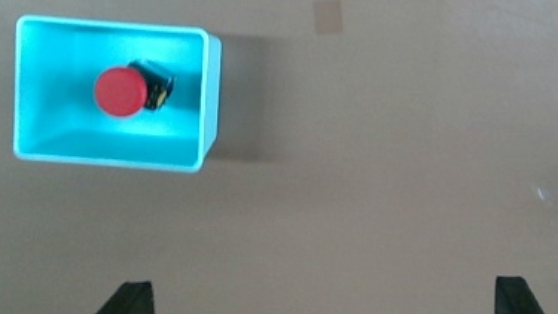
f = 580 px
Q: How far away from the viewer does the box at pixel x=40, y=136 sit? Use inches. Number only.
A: 18.0
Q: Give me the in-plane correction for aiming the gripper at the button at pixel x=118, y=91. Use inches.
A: 6.7 to the left, 1.1 up
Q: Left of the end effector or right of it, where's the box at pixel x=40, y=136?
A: left
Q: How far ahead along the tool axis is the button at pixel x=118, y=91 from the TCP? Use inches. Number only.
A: 10.3
